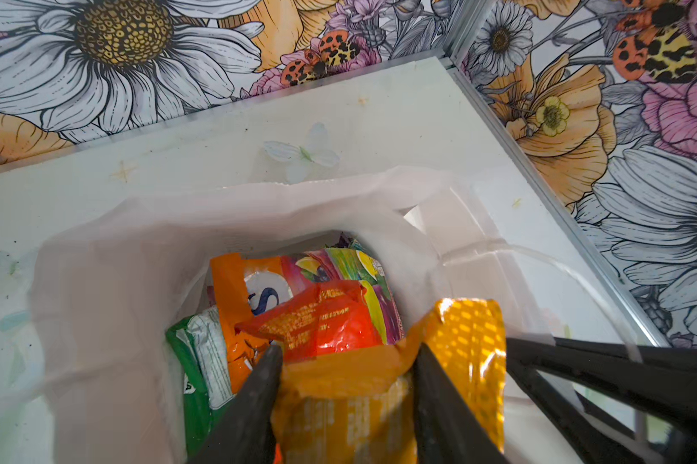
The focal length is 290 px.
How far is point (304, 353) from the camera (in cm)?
15.7
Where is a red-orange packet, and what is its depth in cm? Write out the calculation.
Pixel: (322, 323)
Edge pixels: (249, 333), (368, 310)
Apparent span = √((368 - 249)² + (333 - 310)²) = 121 px
Real span ≈ 7.0 cm
Depth = focal length × real span / apparent span = 290 × 7.0 / 121 = 16.8 cm
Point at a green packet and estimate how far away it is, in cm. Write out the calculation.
Pixel: (194, 337)
Edge pixels: (183, 384), (228, 376)
Apparent span = √((228 - 183)² + (384 - 376)²) = 46 px
Real span ≈ 2.8 cm
Depth = focal length × real span / apparent span = 290 × 2.8 / 46 = 17.7 cm
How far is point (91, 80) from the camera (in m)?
0.361
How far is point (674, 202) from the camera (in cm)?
39.9
